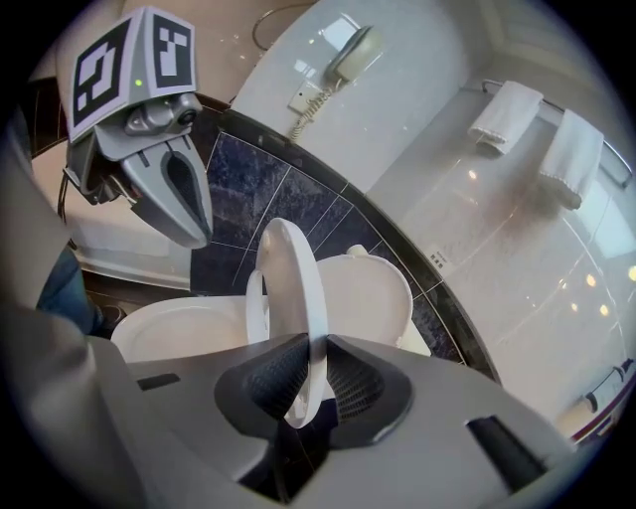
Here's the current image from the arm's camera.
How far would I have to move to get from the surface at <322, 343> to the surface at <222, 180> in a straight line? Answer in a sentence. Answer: The straight-line distance between the surface at <322, 343> and the surface at <222, 180> is 0.521 m.
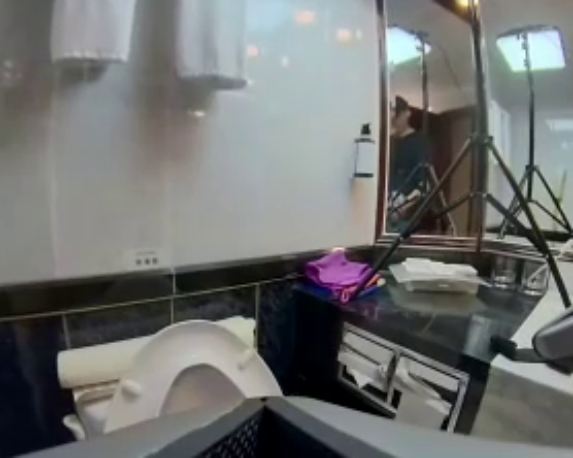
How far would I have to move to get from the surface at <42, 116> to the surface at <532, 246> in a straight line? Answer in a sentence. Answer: The straight-line distance between the surface at <42, 116> and the surface at <532, 246> is 1.345 m.
